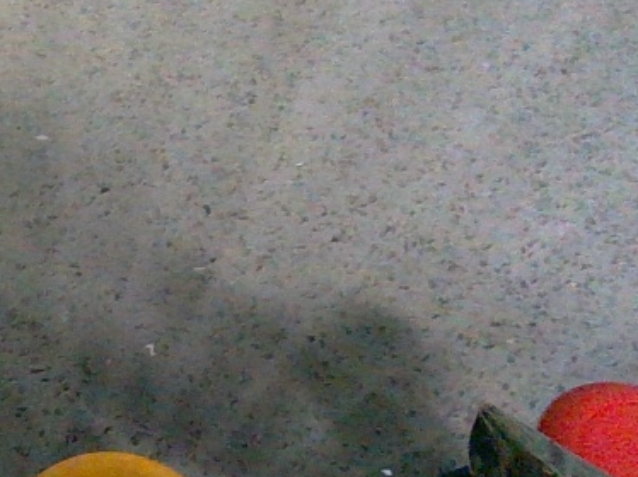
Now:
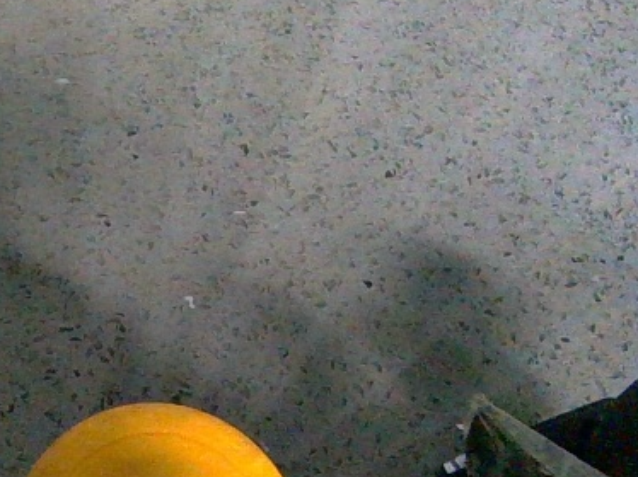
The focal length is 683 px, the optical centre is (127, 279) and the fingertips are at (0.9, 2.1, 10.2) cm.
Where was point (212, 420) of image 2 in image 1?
[162, 467]
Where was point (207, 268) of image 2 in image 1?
[167, 319]
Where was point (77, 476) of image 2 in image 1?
out of view
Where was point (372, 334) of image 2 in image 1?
[312, 385]
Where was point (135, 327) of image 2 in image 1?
[100, 371]
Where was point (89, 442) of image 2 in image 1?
out of view
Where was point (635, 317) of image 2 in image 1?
[543, 378]
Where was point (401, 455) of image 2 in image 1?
out of view
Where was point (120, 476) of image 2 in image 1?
out of view
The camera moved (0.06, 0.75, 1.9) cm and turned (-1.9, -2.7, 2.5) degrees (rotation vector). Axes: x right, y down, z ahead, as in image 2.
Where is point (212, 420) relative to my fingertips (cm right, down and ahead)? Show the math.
Same point in image 1: (162, 467)
Lens distortion: small
Without the rotation = (162, 467) rotated by (1.9, 2.7, -2.5) degrees = (202, 441)
Shift in y = 441 - 420 = 21 px
Pixels from centre = 441 - 279 = 162 px
Depth = (focal length * move down - pixels from centre * move ahead) / shift = (683 * 0.75 - 162 * 1.9) / 21 = (512.25 - 307.8) / 21 = 204.45 / 21 = 9.7 cm
Right of the camera = (x - centre x) * depth / focal length = (212 - 127) * 9.7 / 683 = 1.2 cm
Down from the camera = (y - centre y) * depth / focal length = (420 - 279) * 9.7 / 683 = 2.0 cm
Offset = (right, down, depth) - fingertips = (1.2, 2.0, 9.7) - (0.9, 2.1, 10.2) = (0.3, -0.1, -0.5) cm
Between the fingers? yes
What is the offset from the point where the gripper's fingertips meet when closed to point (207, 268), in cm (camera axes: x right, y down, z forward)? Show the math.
Same point in image 1: (167, 319)
Lens distortion: small
Without the rotation = (167, 319) rotated by (1.9, 2.7, -2.5) degrees = (201, 294)
Shift in y = 294 - 268 = 26 px
Pixels from centre = 294 - 279 = 15 px
Depth = (focal length * move down - pixels from centre * move ahead) / shift = (683 * 0.75 - 15 * 1.9) / 26 = (512.25 - 28.5) / 26 = 483.75 / 26 = 18.6 cm
Right of the camera = (x - centre x) * depth / focal length = (207 - 127) * 18.6 / 683 = 2.2 cm
Down from the camera = (y - centre y) * depth / focal length = (268 - 279) * 18.6 / 683 = -0.3 cm
Offset = (right, down, depth) - fingertips = (2.2, -0.3, 18.6) - (0.9, 2.1, 10.2) = (1.3, -2.4, 8.4) cm
Between the fingers? no
